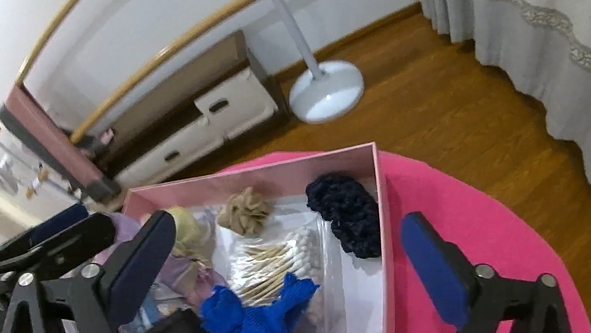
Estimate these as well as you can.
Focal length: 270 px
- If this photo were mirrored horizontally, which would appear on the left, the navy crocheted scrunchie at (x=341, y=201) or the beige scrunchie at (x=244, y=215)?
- the navy crocheted scrunchie
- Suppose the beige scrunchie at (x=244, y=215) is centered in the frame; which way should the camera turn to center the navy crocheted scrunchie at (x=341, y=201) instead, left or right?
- right
